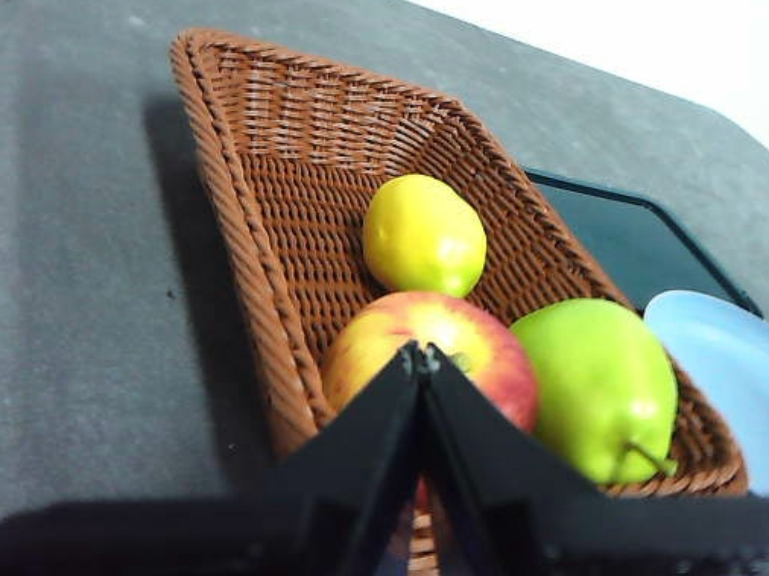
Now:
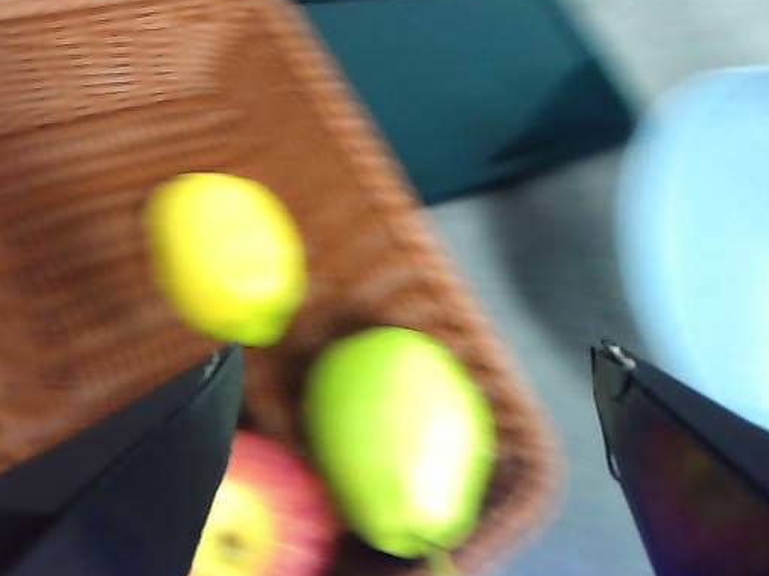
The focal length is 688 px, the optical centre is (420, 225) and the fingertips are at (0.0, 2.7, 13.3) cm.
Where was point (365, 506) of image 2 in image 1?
[573, 404]
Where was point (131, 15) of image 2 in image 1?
[370, 96]
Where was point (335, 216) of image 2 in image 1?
[504, 246]
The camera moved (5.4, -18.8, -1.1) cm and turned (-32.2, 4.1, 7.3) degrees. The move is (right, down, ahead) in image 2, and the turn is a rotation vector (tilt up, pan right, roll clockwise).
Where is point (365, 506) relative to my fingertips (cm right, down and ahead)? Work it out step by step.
In image 1: (573, 404)
Lens distortion: small
Without the rotation = (573, 404) rotated by (32.2, -4.1, -7.3) degrees = (520, -11)
Shift in y = -11 − 506 = -517 px
Pixels from centre = -11 − 225 = -236 px
Depth = (focal length × move down − pixels from centre × move ahead) ÷ shift = (688 × (-18.8) − (-236) × (-1.1)) ÷ (-517) = (-12934.4 − 259.6) ÷ (-517) = -13194 ÷ (-517) = 25.5 cm
Right of the camera = (x − centre x) × depth ÷ focal length = (365 − 420) × 25.5 ÷ 688 = -2.0 cm
Down from the camera = (y − centre y) × depth ÷ focal length = (506 − 225) × 25.5 ÷ 688 = 10.4 cm
From the fingertips = (right, down, depth) − fingertips = (-2.0, 10.4, 25.5) − (0.0, 2.7, 13.3) = (-2.0, 7.7, 12.2) cm
Between the fingers? no
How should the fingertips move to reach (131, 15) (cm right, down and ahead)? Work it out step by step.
In image 1: (370, 96)
Lens distortion: small
Without the rotation = (370, 96) rotated by (32.2, -4.1, -7.3) degrees = (241, -400)
Shift in y = -400 − 15 = -415 px
Pixels from centre = -400 − 225 = -625 px
Depth = (focal length × move down − pixels from centre × move ahead) ÷ shift = (688 × (-18.8) − (-625) × (-1.1)) ÷ (-415) = (-12934.4 − 687.5) ÷ (-415) = -13621.9 ÷ (-415) = 32.8 cm
Right of the camera = (x − centre x) × depth ÷ focal length = (131 − 420) × 32.8 ÷ 688 = -13.8 cm
Down from the camera = (y − centre y) × depth ÷ focal length = (15 − 225) × 32.8 ÷ 688 = -10.0 cm
From the fingertips = (right, down, depth) − fingertips = (-13.8, -10.0, 32.8) − (0.0, 2.7, 13.3) = (-13.8, -12.7, 19.5) cm
Between the fingers? no
